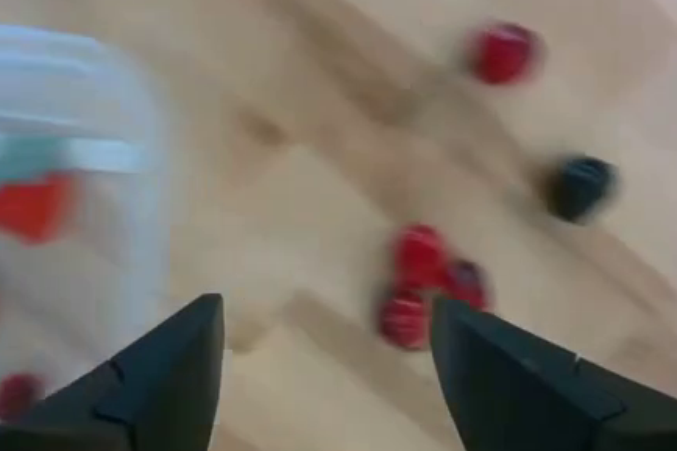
how far forward must the claw go to be level with the dark berry
(Unit: millimeters) 108mm
How much do the fingers need to go left or right to get in line with the dark berry, in millimeters? right 108mm
